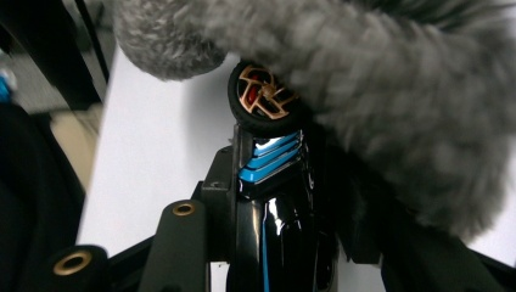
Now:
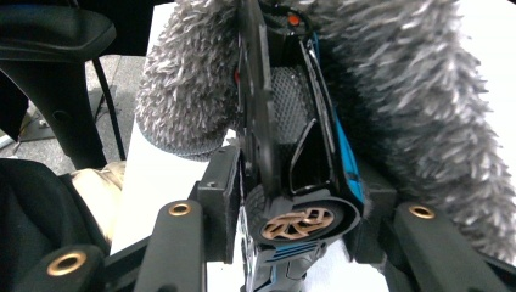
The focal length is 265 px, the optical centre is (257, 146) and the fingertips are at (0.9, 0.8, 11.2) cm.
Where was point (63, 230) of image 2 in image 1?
[39, 189]
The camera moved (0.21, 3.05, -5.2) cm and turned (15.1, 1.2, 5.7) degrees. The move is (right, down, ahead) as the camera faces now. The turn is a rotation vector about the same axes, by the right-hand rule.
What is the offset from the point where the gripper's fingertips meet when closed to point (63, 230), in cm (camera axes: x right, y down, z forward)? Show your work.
Same point in image 1: (39, 189)
Lens distortion: small
Without the rotation = (39, 189) rotated by (-15.1, -1.2, -5.7) degrees = (17, 293)
Shift in y = 293 − 230 = 63 px
Pixels from centre = 293 − 146 = 147 px
Depth = (focal length × move down − pixels from centre × move ahead) ÷ shift = (265 × 3.05 − 147 × (-5.2)) ÷ 63 = (808.25 − (-764.4)) ÷ 63 = 1572.65 ÷ 63 = 25.0 cm
Right of the camera ≈ -18.5 cm
Down from the camera ≈ 8.0 cm
Offset = (right, down, depth) − fingertips = (-18.5, 8.0, 25.0) − (0.9, 0.8, 11.2) = (-19.4, 7.2, 13.8) cm
Between the fingers? no
